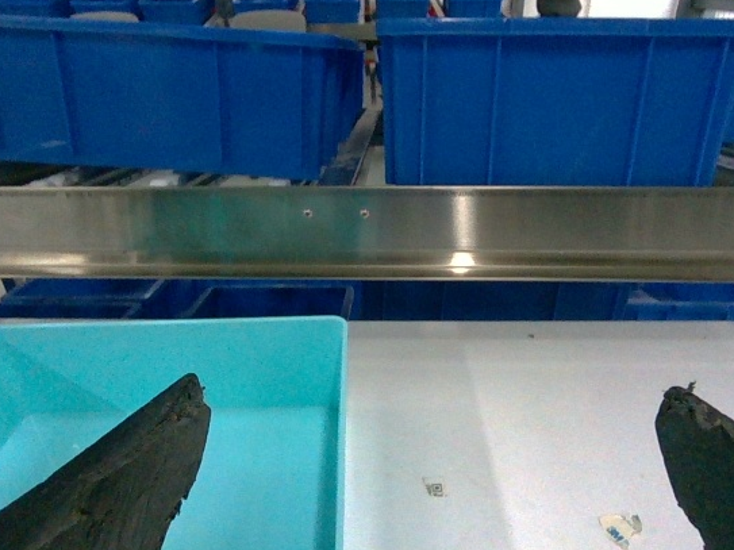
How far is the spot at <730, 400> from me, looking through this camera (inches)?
~20.6 in
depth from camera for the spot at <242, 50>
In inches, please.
~23.3 in
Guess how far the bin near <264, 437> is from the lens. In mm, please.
~475 mm
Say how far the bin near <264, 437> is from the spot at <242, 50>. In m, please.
~0.404 m
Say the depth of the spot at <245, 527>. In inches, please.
~15.8 in
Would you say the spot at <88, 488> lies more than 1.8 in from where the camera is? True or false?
True
